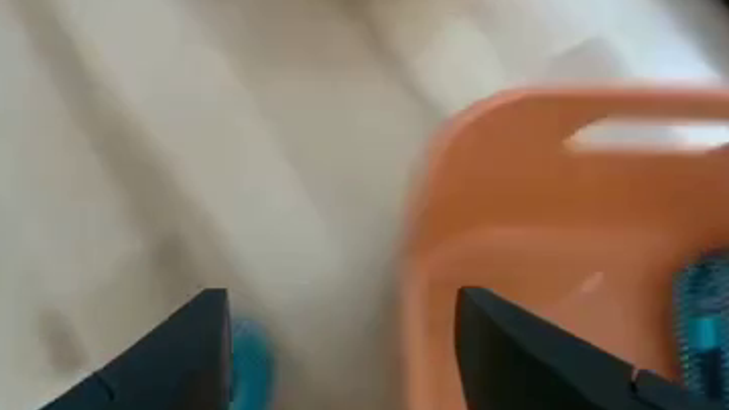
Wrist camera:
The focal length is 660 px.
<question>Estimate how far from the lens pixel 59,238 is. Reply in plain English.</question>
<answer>The picture puts pixel 59,238 at a depth of 20.2 cm.</answer>
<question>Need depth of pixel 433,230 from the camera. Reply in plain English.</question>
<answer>The camera sees pixel 433,230 at a depth of 21.2 cm.</answer>
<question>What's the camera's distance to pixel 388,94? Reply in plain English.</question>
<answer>In camera coordinates, pixel 388,94 has a depth of 23.9 cm.</answer>
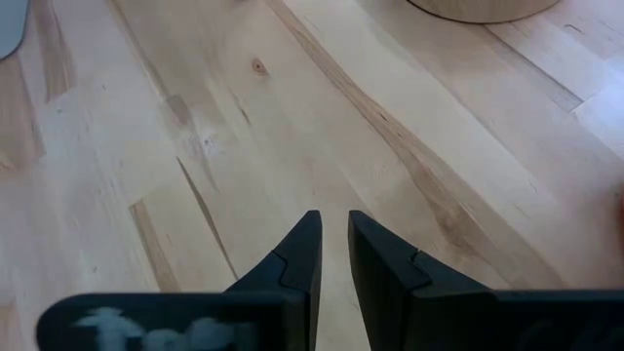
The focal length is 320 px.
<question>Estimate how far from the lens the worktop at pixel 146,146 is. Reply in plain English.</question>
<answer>The picture puts the worktop at pixel 146,146 at a depth of 22.7 cm.</answer>
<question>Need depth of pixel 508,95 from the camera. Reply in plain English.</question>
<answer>The camera sees pixel 508,95 at a depth of 19.8 cm.</answer>
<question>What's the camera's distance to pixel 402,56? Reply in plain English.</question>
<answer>In camera coordinates, pixel 402,56 has a depth of 22.1 cm.</answer>
